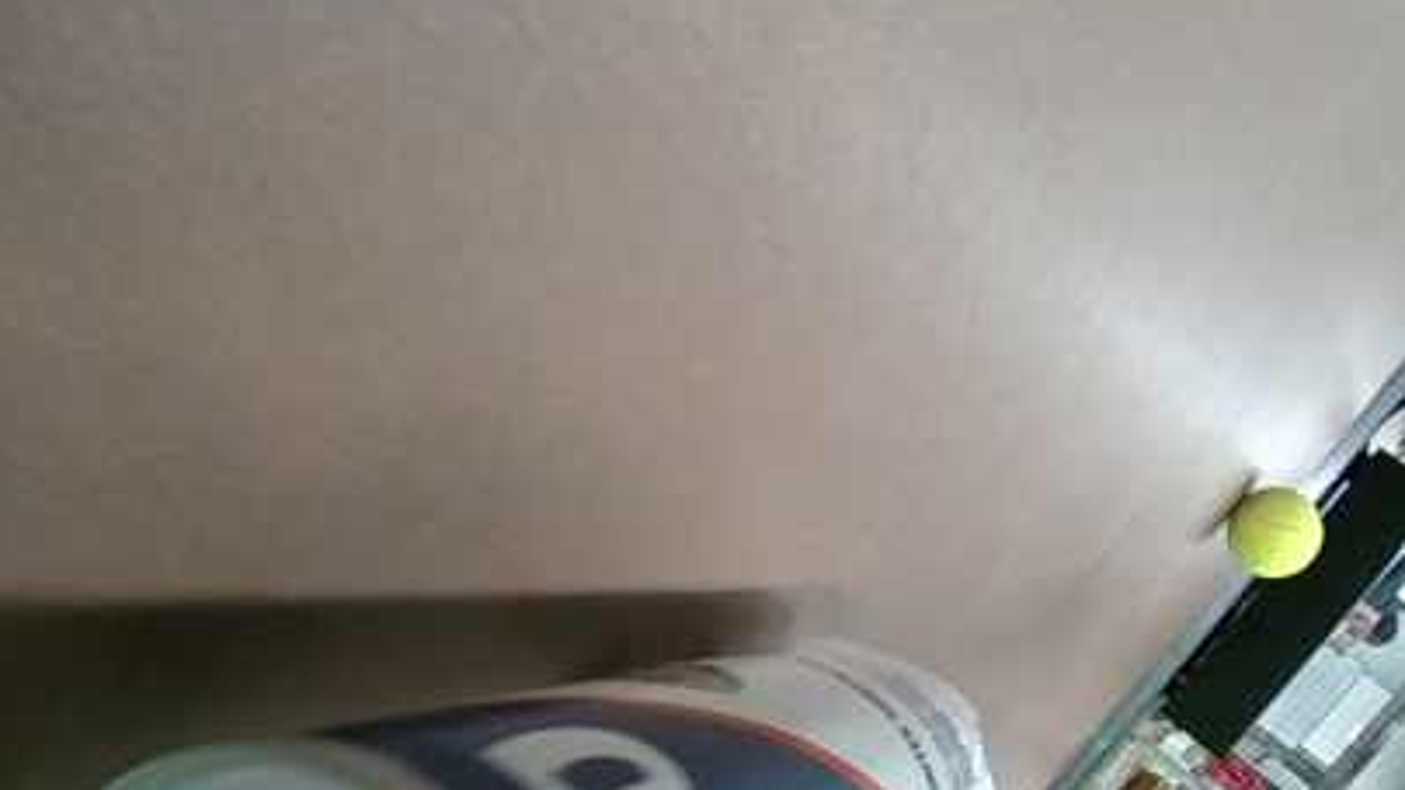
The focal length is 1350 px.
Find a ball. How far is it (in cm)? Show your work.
Position in the image: (1274, 534)
Opposite edges: (1243, 565), (1307, 501)
Span in pixels = sqrt((1307 - 1243)**2 + (565 - 501)**2) = 91 px
Actual span ~ 6.4 cm
Depth = focal length * actual span / span in pixels = 1350 * 6.4 / 91 = 94.9 cm
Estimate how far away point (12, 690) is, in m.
0.13
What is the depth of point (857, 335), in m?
0.23
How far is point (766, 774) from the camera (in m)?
0.17
